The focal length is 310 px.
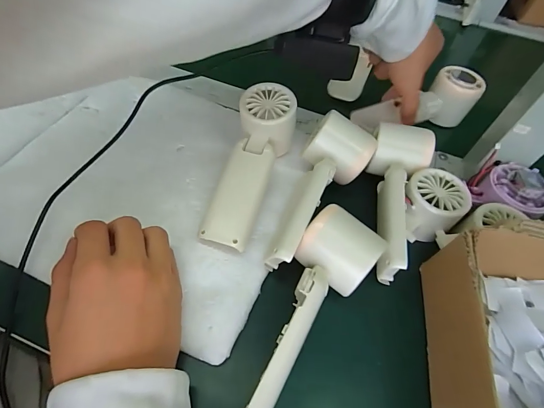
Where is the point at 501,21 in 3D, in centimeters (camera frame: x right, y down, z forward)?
(42.4, -33.7, 58.1)

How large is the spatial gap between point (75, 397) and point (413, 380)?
22.3 centimetres

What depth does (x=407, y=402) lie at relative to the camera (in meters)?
0.229

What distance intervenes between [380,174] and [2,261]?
13.65 inches

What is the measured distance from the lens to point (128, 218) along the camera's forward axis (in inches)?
9.17

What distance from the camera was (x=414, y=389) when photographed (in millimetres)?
233

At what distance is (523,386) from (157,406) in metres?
0.240

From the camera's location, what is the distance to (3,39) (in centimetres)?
16.2

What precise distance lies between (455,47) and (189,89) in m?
0.527

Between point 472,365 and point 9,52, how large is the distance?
1.063 ft

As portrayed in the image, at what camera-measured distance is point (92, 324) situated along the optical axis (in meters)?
0.182

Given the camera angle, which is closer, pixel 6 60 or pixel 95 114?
pixel 6 60

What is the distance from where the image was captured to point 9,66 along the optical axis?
0.571 ft

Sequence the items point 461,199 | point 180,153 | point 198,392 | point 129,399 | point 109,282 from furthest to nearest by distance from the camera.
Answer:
1. point 180,153
2. point 461,199
3. point 198,392
4. point 109,282
5. point 129,399

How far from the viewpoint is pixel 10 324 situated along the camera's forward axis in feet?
0.762

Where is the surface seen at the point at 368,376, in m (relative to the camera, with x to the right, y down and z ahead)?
(0.074, 0.131, 0.240)

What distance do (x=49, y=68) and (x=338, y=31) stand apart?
21.5 centimetres

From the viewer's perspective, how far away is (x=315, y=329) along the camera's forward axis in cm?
25.5

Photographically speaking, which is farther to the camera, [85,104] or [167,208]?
[85,104]

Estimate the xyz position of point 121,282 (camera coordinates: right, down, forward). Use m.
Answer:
(-0.092, 0.048, 0.194)

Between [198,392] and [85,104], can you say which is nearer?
[198,392]

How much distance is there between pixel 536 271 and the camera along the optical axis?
26.2 centimetres

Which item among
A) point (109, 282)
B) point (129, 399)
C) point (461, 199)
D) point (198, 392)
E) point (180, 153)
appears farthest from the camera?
point (180, 153)
